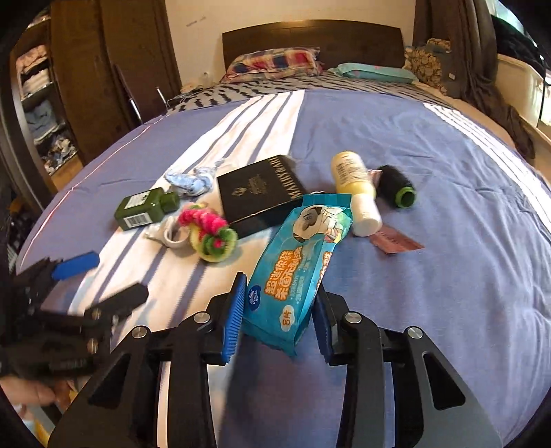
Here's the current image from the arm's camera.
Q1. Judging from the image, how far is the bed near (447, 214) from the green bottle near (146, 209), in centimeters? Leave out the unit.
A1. 30.1

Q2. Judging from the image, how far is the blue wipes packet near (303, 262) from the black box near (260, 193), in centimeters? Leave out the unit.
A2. 8.9

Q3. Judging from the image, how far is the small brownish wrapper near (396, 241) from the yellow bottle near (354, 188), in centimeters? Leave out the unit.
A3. 5.2

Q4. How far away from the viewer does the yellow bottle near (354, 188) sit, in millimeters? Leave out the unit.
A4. 154

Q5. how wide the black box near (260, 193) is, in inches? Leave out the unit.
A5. 2.7

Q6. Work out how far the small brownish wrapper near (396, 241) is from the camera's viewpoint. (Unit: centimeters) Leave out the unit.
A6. 13.7

